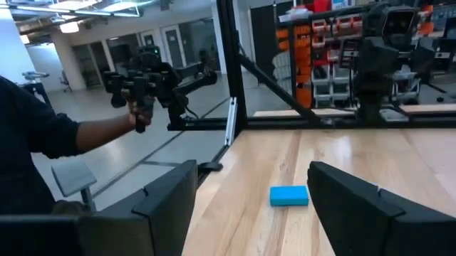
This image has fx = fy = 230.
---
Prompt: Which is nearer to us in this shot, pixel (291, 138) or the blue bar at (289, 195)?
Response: The blue bar at (289, 195)

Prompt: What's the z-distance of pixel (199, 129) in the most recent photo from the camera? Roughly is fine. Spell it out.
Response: Seventy-nine centimetres

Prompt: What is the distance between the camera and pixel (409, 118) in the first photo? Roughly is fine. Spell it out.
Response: Fifty-seven centimetres

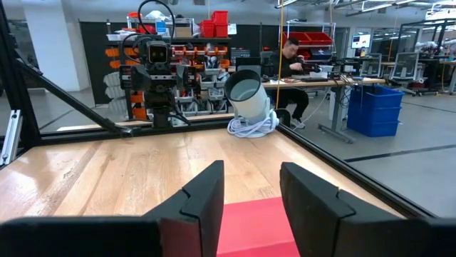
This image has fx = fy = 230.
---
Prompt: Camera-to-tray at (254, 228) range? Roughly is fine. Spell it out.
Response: Thirty-three centimetres

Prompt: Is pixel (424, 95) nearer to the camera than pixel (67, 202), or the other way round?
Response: Pixel (67, 202)

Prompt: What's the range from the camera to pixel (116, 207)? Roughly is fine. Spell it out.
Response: Thirty-nine centimetres

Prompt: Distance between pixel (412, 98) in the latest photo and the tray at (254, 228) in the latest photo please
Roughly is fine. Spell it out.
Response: Six hundred twenty centimetres

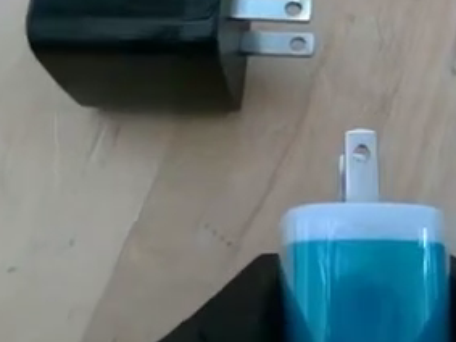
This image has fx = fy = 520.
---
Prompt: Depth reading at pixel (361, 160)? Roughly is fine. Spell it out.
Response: Ten centimetres

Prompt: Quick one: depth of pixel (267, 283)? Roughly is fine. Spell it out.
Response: Nine centimetres

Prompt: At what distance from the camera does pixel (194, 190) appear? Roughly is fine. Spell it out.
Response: Twelve centimetres

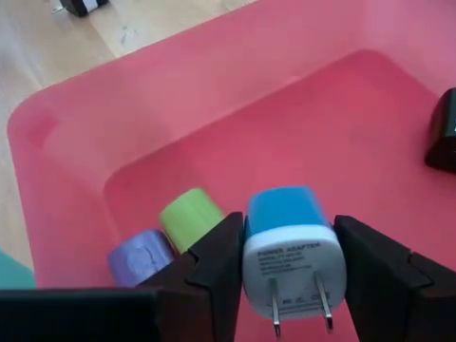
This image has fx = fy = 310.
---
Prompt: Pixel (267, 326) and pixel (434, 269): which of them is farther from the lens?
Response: Pixel (267, 326)

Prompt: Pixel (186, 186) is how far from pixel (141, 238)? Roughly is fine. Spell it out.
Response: Five centimetres

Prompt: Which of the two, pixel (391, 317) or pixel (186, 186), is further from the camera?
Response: Pixel (186, 186)

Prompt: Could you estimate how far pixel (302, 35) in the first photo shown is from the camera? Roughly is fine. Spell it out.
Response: Two hundred twenty-nine centimetres

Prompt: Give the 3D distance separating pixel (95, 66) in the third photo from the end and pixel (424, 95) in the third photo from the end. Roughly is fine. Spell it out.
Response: Six hundred ninety-eight centimetres

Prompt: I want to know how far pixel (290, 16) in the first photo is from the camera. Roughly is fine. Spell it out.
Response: Two hundred thirty-two centimetres

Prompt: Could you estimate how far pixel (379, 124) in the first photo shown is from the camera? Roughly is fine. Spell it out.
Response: Fifty-nine centimetres

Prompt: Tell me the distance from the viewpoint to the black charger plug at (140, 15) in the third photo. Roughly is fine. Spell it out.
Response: Ten centimetres

